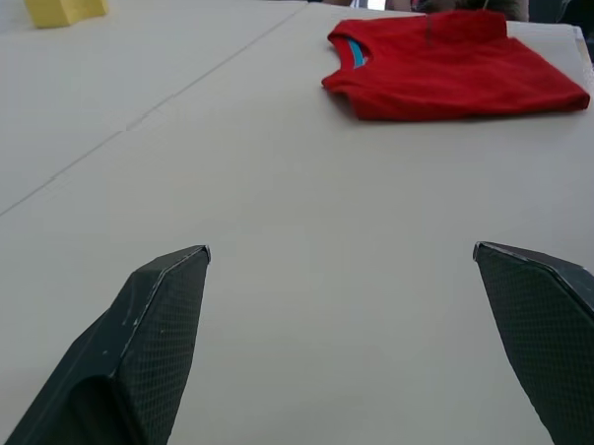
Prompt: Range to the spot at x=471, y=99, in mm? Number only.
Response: 365

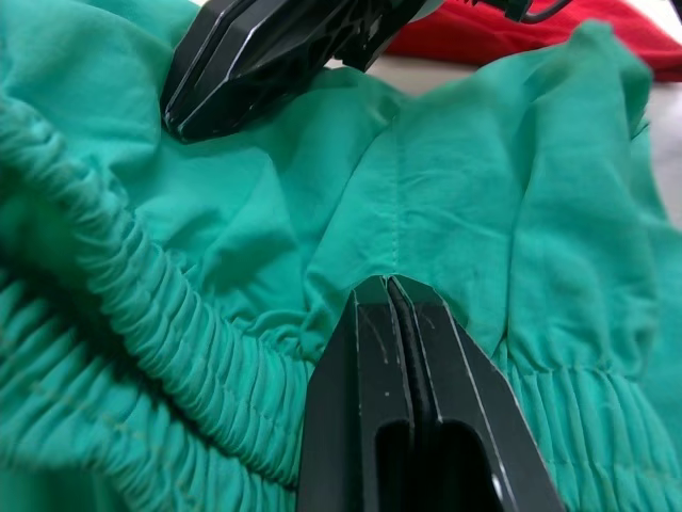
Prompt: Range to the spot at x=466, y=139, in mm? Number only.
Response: 122

